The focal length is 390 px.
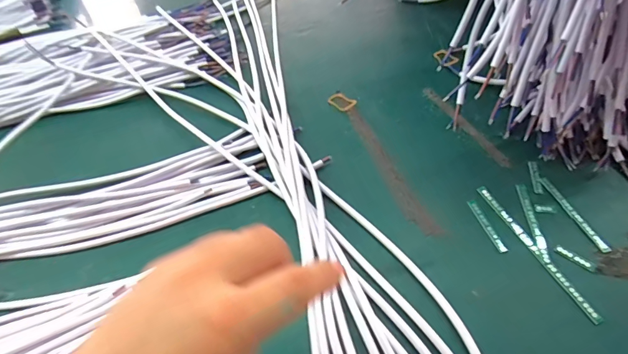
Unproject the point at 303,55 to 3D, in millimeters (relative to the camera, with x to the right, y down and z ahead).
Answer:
(-15, -171, 544)

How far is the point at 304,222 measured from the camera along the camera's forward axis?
1.126 ft

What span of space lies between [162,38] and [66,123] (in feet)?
0.61

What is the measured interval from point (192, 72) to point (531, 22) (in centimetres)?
40.3

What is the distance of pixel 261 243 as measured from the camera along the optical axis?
19.8 cm

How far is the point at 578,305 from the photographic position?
285 millimetres

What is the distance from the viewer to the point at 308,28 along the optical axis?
0.59m

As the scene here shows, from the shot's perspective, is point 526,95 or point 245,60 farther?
point 245,60

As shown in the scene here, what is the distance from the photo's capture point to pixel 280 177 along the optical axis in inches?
14.92

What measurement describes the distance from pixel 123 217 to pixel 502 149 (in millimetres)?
387

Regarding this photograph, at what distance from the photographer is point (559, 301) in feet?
0.95

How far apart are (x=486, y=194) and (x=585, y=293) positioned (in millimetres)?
108

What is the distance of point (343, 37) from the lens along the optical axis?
1.880 feet

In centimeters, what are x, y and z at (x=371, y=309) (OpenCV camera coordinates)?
(4.3, 10.0, 29.1)

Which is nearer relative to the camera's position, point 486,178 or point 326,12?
point 486,178

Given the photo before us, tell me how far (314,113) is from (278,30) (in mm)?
214

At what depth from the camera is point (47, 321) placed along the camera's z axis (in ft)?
1.04

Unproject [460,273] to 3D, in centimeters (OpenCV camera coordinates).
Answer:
(11.7, 7.7, 30.8)

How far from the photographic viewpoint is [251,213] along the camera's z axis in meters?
0.37

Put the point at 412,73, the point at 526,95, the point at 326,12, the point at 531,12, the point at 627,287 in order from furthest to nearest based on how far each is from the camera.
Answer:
the point at 326,12 → the point at 412,73 → the point at 526,95 → the point at 531,12 → the point at 627,287

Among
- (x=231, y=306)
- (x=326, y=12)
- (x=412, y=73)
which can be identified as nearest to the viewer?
(x=231, y=306)

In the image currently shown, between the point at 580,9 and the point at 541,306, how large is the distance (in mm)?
235
